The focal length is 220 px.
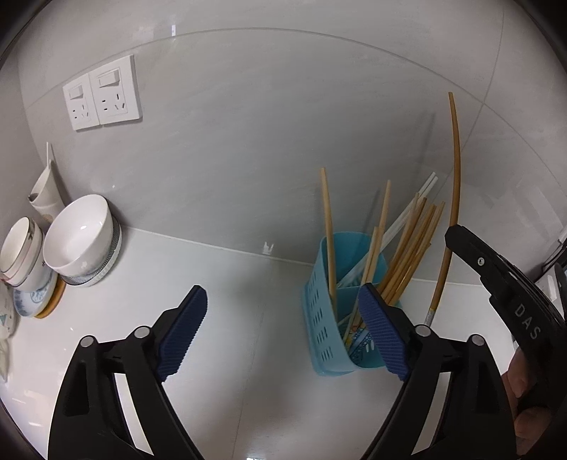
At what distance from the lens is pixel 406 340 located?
0.213ft

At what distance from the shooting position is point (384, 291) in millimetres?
216

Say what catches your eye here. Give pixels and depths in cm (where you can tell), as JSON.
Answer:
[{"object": "blue slotted utensil holder", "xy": [324, 318], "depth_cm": 22.6}, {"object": "double wall socket", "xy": [103, 91]}]

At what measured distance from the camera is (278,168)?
245 millimetres

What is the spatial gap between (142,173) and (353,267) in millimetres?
340

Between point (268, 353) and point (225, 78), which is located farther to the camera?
point (268, 353)

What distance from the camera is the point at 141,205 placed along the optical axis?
0.329m

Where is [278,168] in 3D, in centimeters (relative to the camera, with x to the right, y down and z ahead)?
(-0.3, -7.5, 24.5)

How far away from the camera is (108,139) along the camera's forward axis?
22.6 centimetres

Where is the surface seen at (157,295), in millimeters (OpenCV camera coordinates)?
(-207, 106, 313)

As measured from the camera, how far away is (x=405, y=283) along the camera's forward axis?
0.204m

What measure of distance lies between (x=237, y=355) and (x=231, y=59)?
36.0 cm

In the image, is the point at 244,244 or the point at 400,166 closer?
the point at 400,166

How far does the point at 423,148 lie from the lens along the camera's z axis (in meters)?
0.187

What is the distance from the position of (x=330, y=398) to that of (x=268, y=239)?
26.6cm

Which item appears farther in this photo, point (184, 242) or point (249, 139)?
point (184, 242)

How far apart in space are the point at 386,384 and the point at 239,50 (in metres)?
0.465

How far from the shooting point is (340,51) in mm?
135
